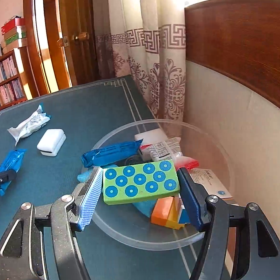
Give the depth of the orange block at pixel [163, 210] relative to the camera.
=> Roughly 15.0 cm.
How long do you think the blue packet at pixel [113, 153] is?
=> Roughly 9.1 cm.
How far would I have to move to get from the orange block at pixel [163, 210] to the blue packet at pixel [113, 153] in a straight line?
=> Roughly 10.0 cm.
